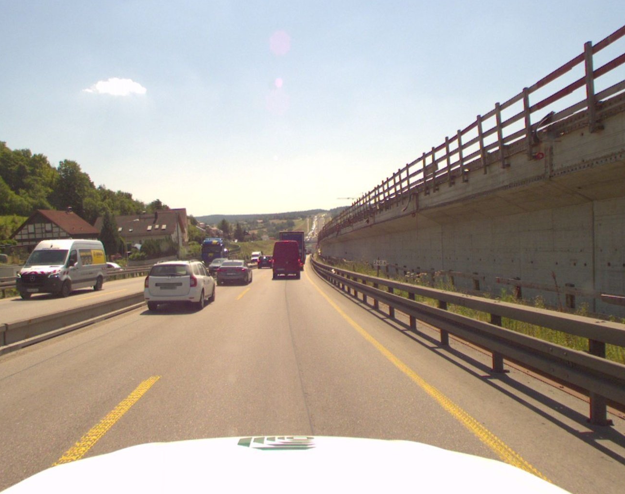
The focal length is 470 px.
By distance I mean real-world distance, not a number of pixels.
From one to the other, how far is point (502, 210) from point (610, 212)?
4407 millimetres

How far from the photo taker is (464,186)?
635 inches

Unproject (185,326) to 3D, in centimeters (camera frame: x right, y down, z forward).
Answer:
(-301, 183, 1070)

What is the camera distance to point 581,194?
11.4 metres

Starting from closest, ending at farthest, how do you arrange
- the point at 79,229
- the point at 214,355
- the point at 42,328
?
the point at 214,355, the point at 42,328, the point at 79,229

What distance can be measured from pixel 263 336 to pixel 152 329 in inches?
106

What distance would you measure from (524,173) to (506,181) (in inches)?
37.4

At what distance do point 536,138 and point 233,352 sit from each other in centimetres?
825

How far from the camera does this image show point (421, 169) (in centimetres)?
2013

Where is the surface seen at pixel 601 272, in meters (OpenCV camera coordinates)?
(6.47, 0.59, 11.32)

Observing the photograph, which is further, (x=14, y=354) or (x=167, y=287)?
(x=167, y=287)

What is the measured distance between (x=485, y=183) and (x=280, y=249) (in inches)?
755

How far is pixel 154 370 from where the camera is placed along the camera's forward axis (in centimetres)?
627

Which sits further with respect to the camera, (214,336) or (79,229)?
(79,229)

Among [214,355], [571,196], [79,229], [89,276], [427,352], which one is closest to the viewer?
[214,355]

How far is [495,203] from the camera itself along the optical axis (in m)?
14.9

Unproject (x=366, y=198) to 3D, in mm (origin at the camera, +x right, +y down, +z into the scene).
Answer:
(3507, -3275, 32996)

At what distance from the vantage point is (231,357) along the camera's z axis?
284 inches

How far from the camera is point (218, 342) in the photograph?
862cm

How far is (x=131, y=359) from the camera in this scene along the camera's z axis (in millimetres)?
7066

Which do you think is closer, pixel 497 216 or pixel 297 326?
pixel 297 326

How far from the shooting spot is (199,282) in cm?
1389

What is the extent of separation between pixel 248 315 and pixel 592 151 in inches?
337
